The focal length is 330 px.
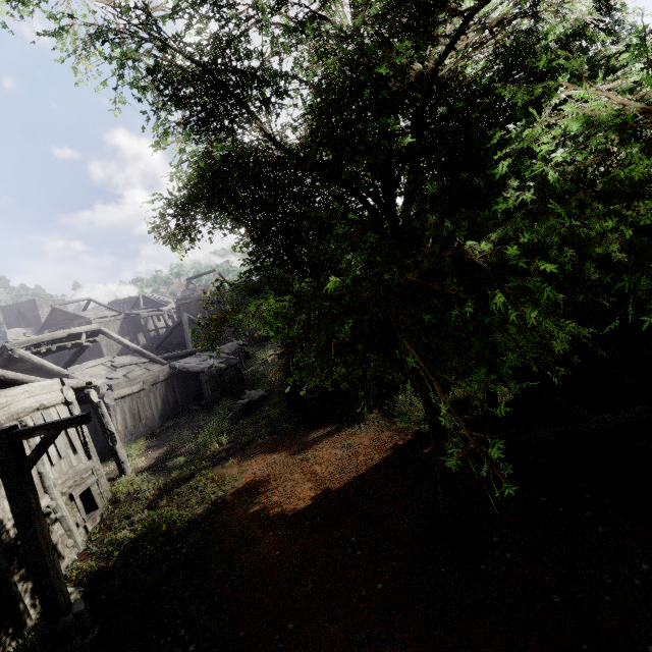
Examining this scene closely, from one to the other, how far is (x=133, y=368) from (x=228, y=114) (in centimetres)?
1824

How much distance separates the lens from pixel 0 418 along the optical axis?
816 cm

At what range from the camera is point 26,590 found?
24.7 ft

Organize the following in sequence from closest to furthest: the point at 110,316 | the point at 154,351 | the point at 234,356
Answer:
the point at 234,356 < the point at 154,351 < the point at 110,316

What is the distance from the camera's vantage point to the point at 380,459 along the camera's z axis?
431 inches

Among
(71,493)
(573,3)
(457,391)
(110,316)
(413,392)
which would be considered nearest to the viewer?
(573,3)

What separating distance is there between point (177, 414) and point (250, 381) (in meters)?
5.34

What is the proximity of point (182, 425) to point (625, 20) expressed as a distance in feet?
69.4

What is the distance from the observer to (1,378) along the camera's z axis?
10.4 meters

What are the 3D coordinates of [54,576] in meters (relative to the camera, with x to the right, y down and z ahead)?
(-4.94, 4.56, 5.94)

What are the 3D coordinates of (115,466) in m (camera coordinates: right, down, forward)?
(-9.47, 6.31, 14.68)

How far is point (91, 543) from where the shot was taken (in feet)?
32.1

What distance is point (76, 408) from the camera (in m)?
11.4

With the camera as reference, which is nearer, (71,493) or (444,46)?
(444,46)

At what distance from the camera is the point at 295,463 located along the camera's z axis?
39.1 feet

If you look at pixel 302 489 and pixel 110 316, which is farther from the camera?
pixel 110 316

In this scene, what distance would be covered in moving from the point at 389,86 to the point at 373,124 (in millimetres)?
986

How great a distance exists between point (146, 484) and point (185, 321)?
62.3 feet

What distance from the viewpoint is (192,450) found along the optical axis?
1466 centimetres

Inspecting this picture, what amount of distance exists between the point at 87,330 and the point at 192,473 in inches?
491

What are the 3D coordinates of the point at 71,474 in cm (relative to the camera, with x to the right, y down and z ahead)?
(-797, 465, 1023)

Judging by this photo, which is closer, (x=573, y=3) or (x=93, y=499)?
(x=573, y=3)

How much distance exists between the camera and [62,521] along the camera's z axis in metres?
9.23
